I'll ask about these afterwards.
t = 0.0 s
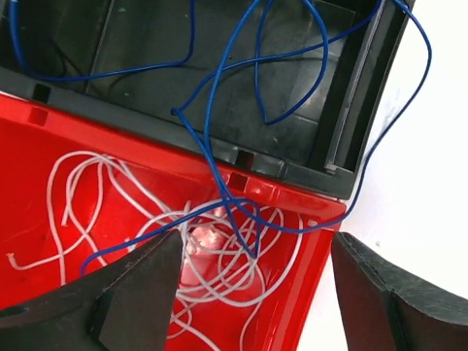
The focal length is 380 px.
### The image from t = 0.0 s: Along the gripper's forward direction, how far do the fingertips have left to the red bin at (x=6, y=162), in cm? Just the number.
4.9

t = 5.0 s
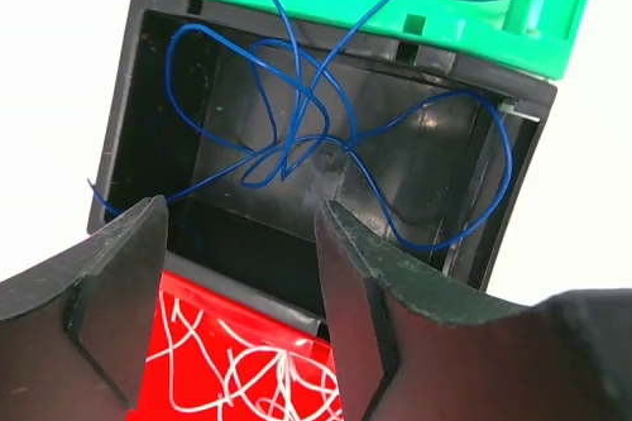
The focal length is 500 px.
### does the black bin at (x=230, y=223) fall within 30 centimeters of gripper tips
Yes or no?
Yes.

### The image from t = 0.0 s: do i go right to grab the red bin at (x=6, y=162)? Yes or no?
No.

